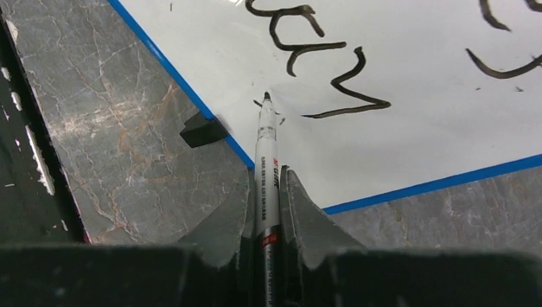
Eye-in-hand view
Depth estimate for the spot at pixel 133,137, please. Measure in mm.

242

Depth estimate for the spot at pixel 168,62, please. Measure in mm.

206

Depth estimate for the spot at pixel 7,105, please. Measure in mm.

219

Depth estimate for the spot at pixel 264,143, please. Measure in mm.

159

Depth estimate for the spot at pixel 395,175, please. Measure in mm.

202

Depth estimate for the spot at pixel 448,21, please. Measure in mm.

143

